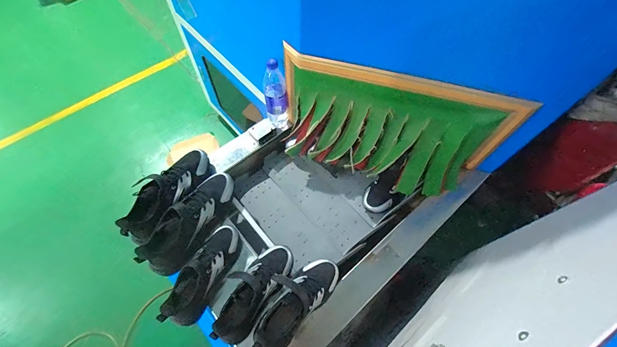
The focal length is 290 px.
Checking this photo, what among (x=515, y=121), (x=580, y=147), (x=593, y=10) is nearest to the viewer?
(x=593, y=10)

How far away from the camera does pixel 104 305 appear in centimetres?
171.6

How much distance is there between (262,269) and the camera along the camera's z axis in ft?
2.252

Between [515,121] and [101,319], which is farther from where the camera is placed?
[101,319]

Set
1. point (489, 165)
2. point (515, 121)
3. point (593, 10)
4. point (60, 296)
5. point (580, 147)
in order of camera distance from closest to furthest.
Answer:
1. point (593, 10)
2. point (515, 121)
3. point (489, 165)
4. point (580, 147)
5. point (60, 296)

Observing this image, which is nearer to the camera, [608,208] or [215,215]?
[608,208]

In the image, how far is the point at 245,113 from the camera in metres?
1.992

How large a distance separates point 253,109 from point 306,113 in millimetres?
1244

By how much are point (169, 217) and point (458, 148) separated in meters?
0.749

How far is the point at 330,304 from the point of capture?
27.97 inches

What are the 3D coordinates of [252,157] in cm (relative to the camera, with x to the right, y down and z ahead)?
(-17.7, -5.0, 92.4)

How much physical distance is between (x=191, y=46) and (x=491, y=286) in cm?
151.9

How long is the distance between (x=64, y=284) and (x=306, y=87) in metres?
1.905

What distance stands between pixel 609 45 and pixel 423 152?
399mm

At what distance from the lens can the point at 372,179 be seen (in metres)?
0.863

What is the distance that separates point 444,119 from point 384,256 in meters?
0.377

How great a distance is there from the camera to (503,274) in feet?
1.714

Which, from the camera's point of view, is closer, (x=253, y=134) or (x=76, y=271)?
(x=253, y=134)

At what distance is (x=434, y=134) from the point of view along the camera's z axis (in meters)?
0.763

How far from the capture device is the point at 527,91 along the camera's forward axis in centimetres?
67.4

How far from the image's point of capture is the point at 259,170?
937 mm

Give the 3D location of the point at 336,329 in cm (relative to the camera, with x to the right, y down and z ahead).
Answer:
(6.6, 36.5, 68.5)

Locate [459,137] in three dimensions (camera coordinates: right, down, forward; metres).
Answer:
(0.386, -0.092, 0.753)
